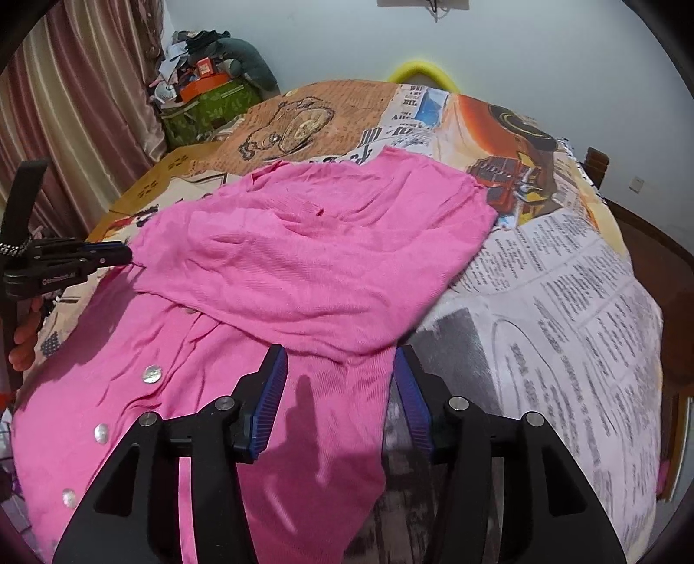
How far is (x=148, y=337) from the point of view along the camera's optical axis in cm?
16.1

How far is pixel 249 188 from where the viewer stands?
0.260 meters

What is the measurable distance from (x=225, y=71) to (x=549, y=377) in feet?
5.790

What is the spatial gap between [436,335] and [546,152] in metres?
0.434

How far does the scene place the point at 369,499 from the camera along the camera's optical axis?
9.9 centimetres

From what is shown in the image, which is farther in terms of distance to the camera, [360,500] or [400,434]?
[400,434]

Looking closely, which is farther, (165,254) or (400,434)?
(165,254)

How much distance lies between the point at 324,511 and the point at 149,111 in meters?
2.078

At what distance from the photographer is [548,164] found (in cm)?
29.8

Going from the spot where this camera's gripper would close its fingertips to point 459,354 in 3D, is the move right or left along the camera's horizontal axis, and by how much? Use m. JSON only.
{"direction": "right", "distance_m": 0.062}

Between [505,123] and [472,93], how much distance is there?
86.4 cm

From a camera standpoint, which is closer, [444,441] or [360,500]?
[444,441]

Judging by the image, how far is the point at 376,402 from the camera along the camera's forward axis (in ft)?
0.409

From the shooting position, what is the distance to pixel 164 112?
1.149 meters

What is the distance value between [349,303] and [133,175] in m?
1.800

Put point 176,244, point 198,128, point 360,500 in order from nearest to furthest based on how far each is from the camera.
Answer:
1. point 360,500
2. point 176,244
3. point 198,128

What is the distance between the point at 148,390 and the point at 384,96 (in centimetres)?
63.8

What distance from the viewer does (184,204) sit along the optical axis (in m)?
0.306

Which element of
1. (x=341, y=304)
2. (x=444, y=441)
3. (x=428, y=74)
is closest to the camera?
(x=444, y=441)

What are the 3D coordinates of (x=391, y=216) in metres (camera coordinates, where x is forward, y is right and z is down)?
(0.197, 0.040, -0.055)

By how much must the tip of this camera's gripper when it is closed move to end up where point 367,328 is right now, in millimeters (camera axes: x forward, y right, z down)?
(8, 14, -16)

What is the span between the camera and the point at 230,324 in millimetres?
162

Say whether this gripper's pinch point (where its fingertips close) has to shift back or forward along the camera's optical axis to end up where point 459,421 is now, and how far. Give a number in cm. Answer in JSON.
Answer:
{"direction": "back", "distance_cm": 6.3}

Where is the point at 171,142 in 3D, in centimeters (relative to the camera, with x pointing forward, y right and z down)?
(135.5, -112.6, -98.3)

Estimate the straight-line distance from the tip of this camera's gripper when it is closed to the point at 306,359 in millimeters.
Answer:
25

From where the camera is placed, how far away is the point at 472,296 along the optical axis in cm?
14.2

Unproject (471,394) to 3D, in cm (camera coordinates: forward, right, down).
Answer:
(11.4, 6.6, 5.2)
